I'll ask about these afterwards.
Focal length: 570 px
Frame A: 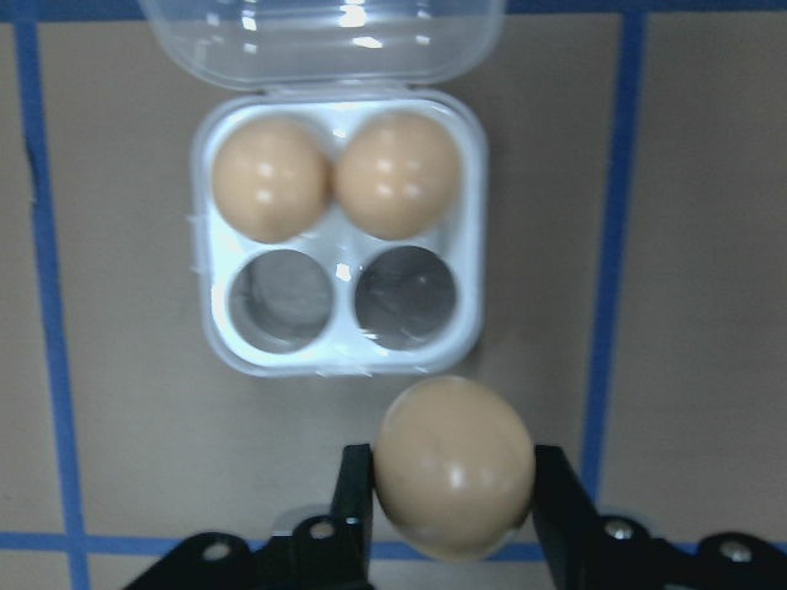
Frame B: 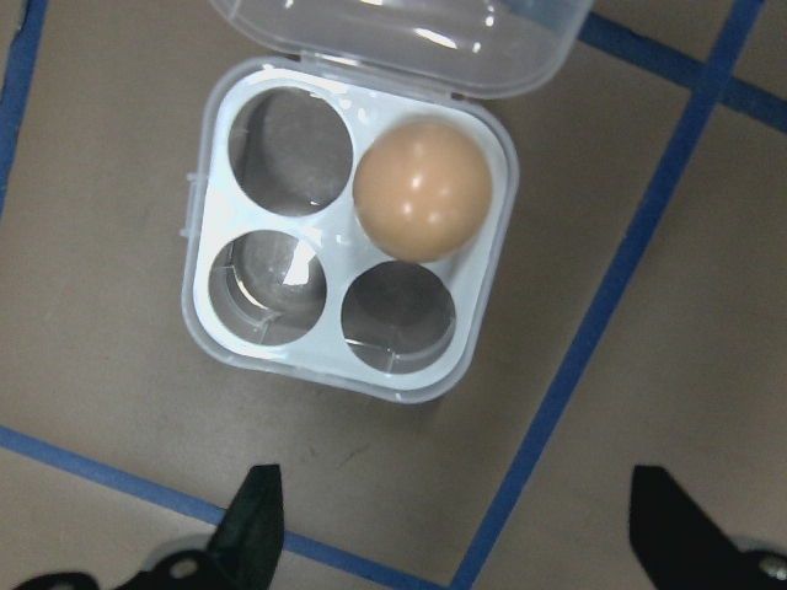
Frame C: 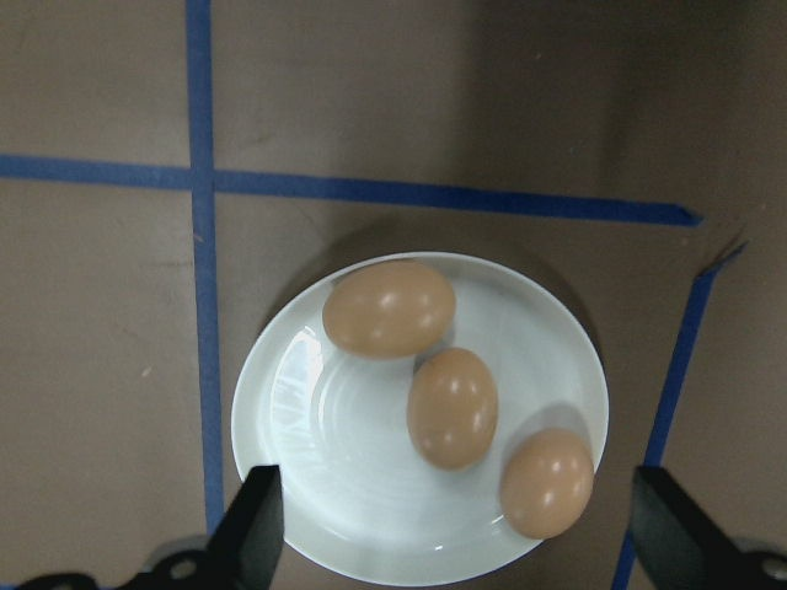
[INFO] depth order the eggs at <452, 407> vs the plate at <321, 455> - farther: plate
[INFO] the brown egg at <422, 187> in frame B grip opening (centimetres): 4
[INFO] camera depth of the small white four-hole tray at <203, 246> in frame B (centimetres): 19
